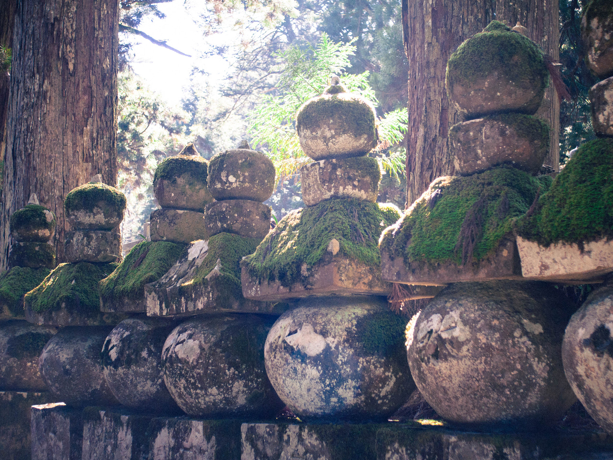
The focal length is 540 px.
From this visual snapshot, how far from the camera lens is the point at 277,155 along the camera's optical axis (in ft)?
34.6

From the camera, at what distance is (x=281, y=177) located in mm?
10161

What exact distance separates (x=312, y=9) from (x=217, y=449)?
68.5ft

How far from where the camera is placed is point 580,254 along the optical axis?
1.57 meters

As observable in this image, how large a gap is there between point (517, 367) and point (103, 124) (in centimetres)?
492

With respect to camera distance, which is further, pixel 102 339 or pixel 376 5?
pixel 376 5

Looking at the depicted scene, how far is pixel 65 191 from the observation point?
5247mm

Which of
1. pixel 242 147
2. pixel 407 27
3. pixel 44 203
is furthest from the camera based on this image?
pixel 44 203

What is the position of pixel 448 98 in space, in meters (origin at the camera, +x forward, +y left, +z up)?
(3.45, -0.92, 0.85)

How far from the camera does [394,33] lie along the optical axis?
13545 mm

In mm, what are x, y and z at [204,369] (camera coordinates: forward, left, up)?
(2592, 488, -666)

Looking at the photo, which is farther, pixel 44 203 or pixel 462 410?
pixel 44 203

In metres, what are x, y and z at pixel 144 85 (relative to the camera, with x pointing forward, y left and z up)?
(15.06, 4.48, 4.01)

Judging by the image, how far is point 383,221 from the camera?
2.59m

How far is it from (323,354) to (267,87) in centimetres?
1842

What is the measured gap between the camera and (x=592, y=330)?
155 centimetres

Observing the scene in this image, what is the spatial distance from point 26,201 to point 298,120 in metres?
3.70

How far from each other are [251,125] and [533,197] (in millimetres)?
10074

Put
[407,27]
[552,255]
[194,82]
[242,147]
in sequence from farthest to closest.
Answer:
[194,82] > [407,27] > [242,147] > [552,255]

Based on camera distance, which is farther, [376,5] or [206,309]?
[376,5]

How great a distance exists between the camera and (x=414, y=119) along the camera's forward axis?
11.7 ft

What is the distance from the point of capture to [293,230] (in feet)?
8.45

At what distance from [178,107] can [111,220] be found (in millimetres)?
14939
